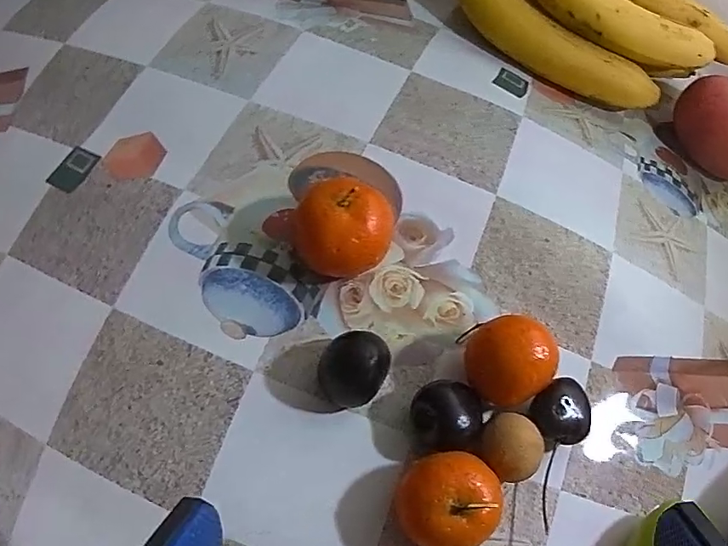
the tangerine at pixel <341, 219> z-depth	0.19 meters
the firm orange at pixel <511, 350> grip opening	0.04 meters
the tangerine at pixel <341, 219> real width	0.04 meters
